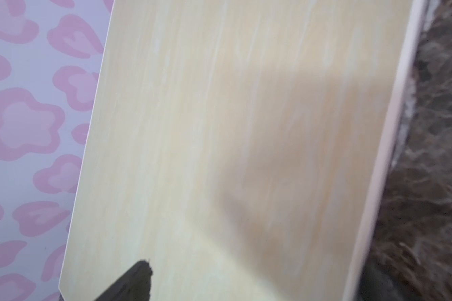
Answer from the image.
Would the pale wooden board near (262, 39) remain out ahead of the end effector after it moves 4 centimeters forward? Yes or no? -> Yes
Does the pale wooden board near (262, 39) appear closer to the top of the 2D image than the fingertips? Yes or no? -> Yes
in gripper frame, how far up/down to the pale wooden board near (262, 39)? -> Up 8.0 centimeters
